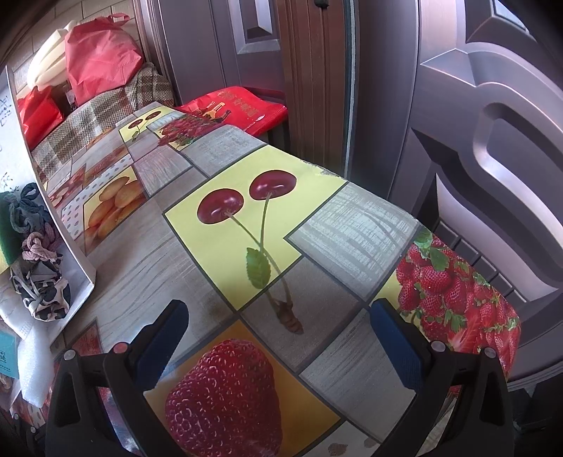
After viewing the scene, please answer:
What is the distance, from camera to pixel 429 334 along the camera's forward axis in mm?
92

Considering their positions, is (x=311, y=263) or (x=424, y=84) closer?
(x=311, y=263)

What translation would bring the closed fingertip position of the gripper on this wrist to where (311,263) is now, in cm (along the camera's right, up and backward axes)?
(1.9, 2.1, 0.0)

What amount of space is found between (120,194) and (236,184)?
0.159 metres

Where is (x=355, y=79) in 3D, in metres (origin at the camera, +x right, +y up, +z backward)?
(0.096, 0.201, -0.208)

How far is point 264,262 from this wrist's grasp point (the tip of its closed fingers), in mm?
25

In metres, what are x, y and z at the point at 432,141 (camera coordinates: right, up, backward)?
(0.252, 0.158, -0.263)

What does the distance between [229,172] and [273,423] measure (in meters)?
0.198

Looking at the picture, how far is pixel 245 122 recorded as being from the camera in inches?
19.69

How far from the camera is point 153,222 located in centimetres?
17.2

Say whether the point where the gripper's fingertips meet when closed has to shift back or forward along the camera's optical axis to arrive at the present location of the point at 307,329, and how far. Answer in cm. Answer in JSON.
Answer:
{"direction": "back", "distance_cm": 2.2}

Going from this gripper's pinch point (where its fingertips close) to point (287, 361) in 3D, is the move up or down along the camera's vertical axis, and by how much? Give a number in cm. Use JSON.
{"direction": "down", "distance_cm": 2.7}

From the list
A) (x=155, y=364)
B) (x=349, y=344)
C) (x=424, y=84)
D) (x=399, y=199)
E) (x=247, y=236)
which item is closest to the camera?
(x=155, y=364)

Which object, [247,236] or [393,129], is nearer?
[247,236]

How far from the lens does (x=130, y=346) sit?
60 mm

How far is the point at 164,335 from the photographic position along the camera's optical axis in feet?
0.247

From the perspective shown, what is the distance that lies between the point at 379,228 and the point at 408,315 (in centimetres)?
6.1

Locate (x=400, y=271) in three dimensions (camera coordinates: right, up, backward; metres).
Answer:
(0.074, -0.020, -0.117)

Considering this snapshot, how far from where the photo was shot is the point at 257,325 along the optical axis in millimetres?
112

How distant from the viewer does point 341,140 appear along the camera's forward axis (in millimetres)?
283

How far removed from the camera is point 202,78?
22.06 inches

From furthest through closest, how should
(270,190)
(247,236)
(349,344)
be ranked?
(270,190) > (247,236) > (349,344)

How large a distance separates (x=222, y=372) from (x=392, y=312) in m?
0.091

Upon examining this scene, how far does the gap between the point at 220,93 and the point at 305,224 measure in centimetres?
67.0

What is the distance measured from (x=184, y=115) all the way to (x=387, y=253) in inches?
15.80

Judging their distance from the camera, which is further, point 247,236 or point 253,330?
point 247,236

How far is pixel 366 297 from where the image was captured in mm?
112
